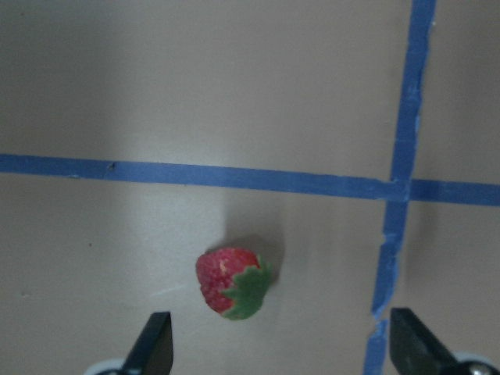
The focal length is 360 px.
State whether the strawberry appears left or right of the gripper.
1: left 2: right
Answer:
1
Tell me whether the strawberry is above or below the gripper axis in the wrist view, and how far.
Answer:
0.019 metres up
